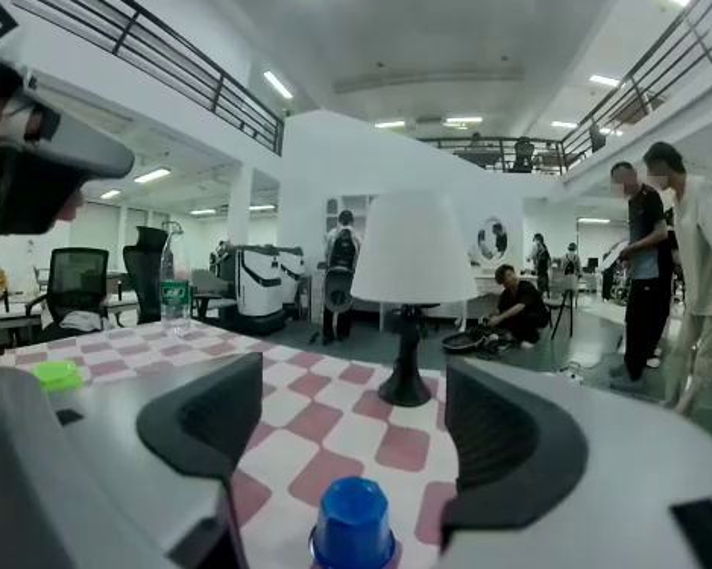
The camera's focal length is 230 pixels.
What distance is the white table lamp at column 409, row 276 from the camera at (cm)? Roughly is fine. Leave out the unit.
31
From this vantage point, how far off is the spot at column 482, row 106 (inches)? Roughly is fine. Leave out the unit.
213
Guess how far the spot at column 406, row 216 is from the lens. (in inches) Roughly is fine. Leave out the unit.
13
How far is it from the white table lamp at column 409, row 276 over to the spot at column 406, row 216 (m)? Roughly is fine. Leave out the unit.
0.09
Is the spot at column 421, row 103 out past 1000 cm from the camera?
Nope
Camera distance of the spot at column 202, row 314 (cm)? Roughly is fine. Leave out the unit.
167
